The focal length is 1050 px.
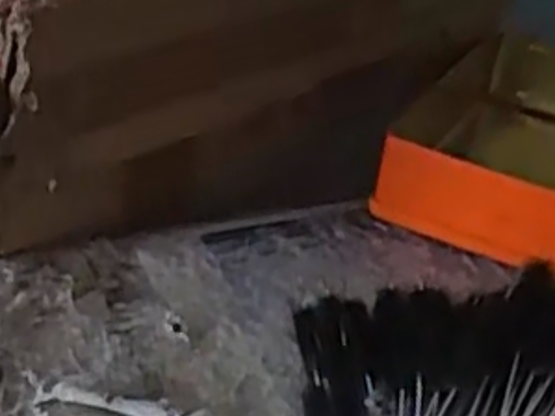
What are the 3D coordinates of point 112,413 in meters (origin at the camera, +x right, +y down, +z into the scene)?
(-0.089, 0.111, 0.560)

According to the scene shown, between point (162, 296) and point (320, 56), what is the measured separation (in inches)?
7.88

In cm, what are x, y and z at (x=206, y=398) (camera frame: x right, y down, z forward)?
(-3.9, 10.5, 57.6)

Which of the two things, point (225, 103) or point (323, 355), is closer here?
point (323, 355)

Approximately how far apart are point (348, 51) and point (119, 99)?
178mm

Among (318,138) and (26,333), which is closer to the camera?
(26,333)

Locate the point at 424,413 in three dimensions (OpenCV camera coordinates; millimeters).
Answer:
(75, 106, 545)

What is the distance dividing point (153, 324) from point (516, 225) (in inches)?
9.82

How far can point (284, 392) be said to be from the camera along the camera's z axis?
0.59m

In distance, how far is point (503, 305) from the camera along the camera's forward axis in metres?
0.58

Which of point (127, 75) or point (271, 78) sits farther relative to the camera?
point (271, 78)

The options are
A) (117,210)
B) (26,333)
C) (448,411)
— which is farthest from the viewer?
(117,210)

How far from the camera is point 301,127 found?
787 mm

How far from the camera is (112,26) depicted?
1.909 feet

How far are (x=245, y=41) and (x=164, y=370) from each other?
0.21m

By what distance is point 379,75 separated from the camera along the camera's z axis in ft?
2.57

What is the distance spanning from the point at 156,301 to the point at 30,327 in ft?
0.26

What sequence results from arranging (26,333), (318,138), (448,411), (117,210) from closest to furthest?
(448,411) < (26,333) < (117,210) < (318,138)

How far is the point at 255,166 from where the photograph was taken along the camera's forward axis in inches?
30.89

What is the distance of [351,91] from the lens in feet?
2.57

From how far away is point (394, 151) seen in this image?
0.71 m

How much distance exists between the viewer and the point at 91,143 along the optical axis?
2.054ft

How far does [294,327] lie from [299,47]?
0.19 metres
